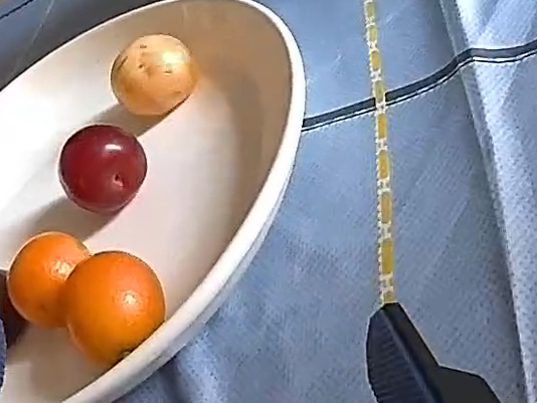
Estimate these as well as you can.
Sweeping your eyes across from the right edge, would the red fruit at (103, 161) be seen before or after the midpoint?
after
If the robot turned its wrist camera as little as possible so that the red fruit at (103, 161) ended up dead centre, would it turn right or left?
left
